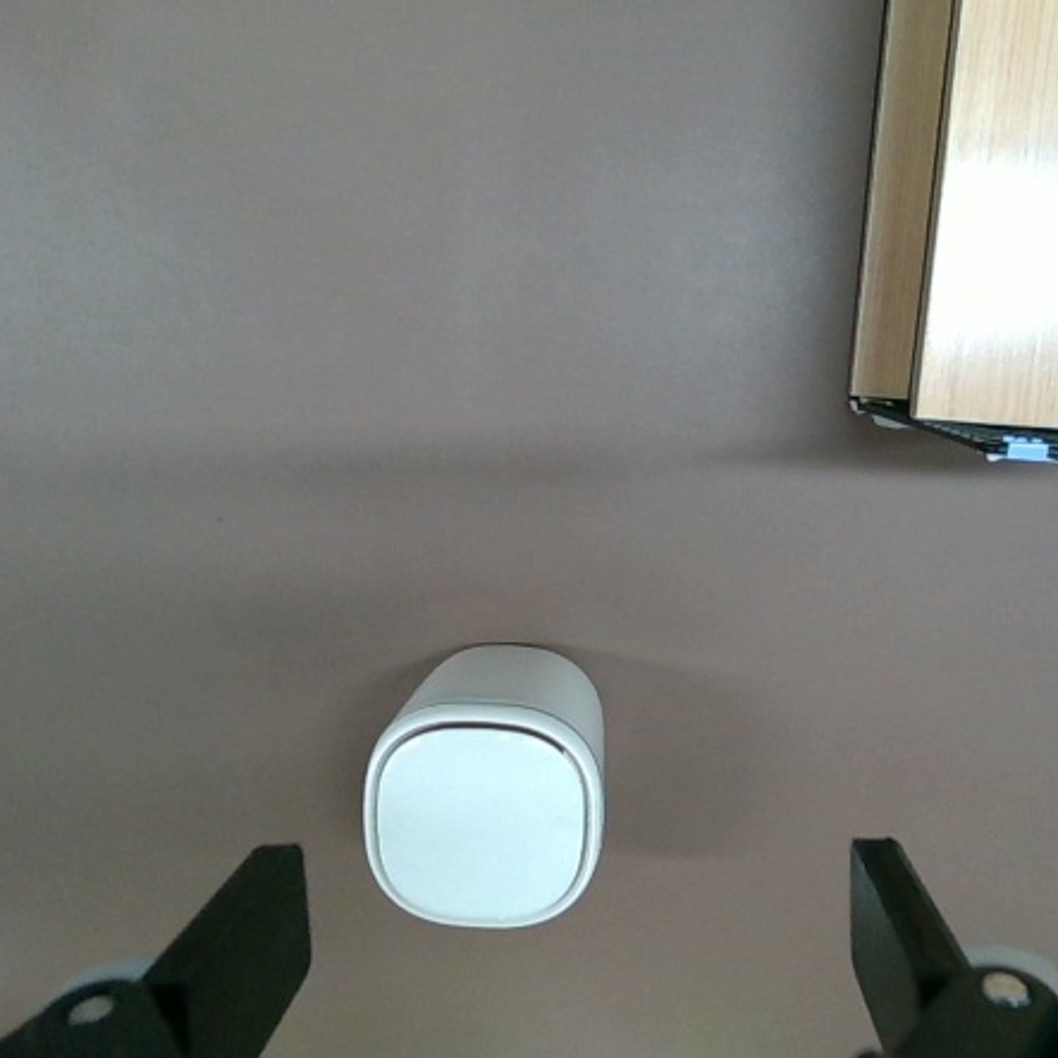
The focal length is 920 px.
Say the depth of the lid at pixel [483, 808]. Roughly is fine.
About 20 in.
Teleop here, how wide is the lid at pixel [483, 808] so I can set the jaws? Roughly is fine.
About 5 in.
